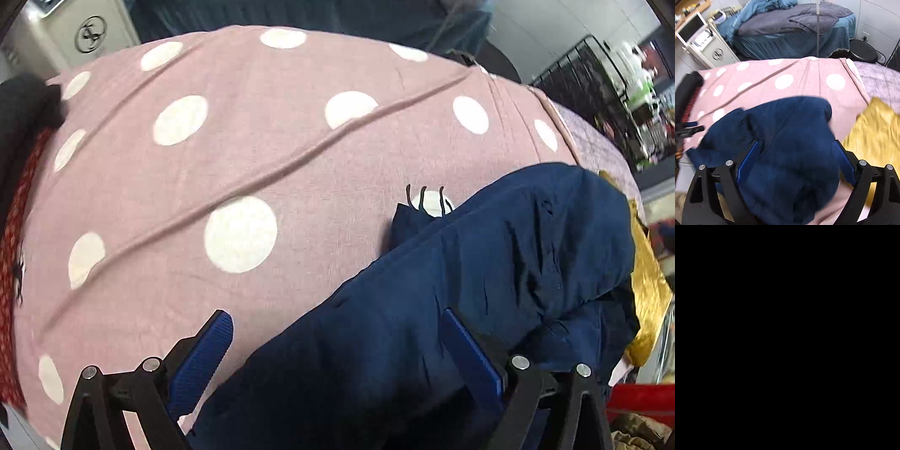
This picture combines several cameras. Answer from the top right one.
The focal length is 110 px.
depth of the blue-grey bed at (795,26) -> 48.5 cm
Which object, the pink sheet at (804,81) or the white cabinet at (714,50), has more distance to the camera? -> The white cabinet
Is it the case that pixel (876,56) is closer to the camera than pixel (859,163)? Reply YES or NO. -> NO
Where along the depth axis is pixel (854,59), counting from the camera? -> 65.2 cm
Work out how far pixel (857,167) is from the camera's viewpoint. -> 6.2 cm
